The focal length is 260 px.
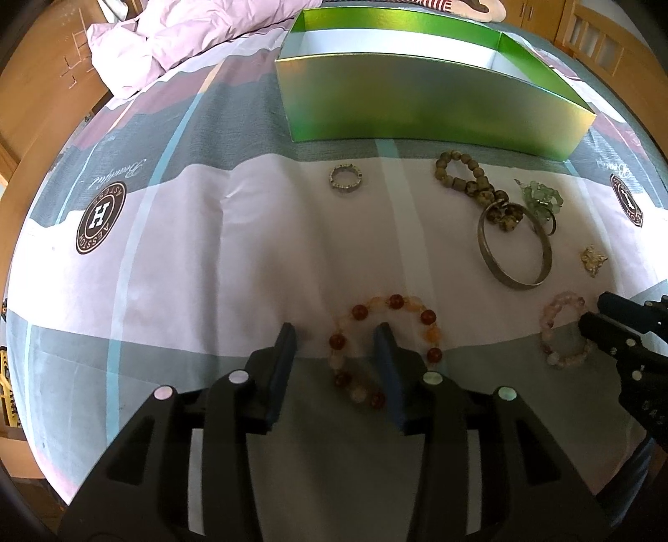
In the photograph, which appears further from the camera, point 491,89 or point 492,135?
point 492,135

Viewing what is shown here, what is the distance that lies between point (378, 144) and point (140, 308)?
0.669ft

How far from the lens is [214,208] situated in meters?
0.156

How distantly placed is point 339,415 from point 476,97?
0.700 ft

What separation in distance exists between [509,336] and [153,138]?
36.0cm

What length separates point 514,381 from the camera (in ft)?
0.344

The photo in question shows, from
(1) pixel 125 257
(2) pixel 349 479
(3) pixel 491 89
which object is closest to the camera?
(2) pixel 349 479

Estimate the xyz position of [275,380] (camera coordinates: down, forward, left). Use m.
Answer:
(0.040, 0.081, 0.020)

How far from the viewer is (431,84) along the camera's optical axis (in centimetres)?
12.8

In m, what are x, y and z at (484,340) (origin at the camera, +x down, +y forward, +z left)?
(0.040, 0.116, -0.080)

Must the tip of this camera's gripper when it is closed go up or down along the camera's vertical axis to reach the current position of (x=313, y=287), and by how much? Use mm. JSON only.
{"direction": "up", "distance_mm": 23}

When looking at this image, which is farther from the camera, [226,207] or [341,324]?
[226,207]

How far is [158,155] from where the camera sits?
0.629 feet

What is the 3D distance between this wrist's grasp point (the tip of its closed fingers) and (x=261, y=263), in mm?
54

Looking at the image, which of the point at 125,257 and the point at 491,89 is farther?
the point at 125,257

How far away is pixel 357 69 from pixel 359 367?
0.168m

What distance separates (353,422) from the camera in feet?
0.345

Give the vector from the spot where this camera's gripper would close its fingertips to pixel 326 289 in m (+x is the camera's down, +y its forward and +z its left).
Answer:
(-0.022, 0.002, 0.004)

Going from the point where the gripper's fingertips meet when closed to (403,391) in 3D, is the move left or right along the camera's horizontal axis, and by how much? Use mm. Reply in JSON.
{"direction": "right", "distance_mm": 22}

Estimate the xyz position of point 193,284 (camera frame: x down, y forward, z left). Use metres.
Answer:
(0.012, 0.135, 0.083)

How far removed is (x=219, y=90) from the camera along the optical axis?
23.0 cm

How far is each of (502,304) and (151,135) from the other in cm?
36.1

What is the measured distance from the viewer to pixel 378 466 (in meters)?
0.095

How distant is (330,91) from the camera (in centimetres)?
13.8

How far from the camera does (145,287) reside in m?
0.137

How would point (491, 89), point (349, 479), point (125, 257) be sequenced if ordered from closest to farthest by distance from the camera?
point (349, 479)
point (491, 89)
point (125, 257)

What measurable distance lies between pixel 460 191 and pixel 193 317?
18.6 centimetres
